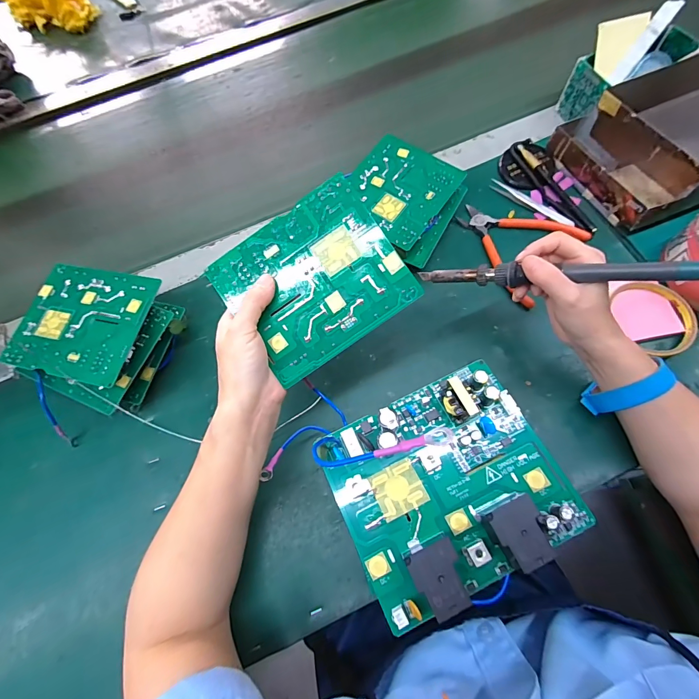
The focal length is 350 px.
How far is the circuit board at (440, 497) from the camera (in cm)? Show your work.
Edges: (368, 583), (570, 481)
Physical size across the view ~ 13.4 cm
Size in the image = sqrt((570 - 368)**2 + (583 - 481)**2) = 226 px
Depth = focal length * physical size / size in the image = 350 * 13.4 / 226 = 20.8 cm
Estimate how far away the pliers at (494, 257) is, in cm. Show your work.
Edges: (456, 218), (591, 237)
Physical size across the view ~ 16.4 cm
Size in the image = sqrt((591 - 456)**2 + (237 - 218)**2) = 136 px
Depth = focal length * physical size / size in the image = 350 * 16.4 / 136 = 42.2 cm
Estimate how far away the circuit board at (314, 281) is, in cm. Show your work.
Edges: (227, 310), (367, 210)
Physical size across the view ~ 13.4 cm
Size in the image = sqrt((367 - 227)**2 + (310 - 210)**2) = 172 px
Depth = focal length * physical size / size in the image = 350 * 13.4 / 172 = 27.3 cm
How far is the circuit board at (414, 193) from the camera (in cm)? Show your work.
Edges: (456, 167), (394, 246)
Physical size across the view ~ 11.9 cm
Size in the image = sqrt((456 - 394)**2 + (246 - 167)**2) = 100 px
Depth = focal length * physical size / size in the image = 350 * 11.9 / 100 = 41.6 cm
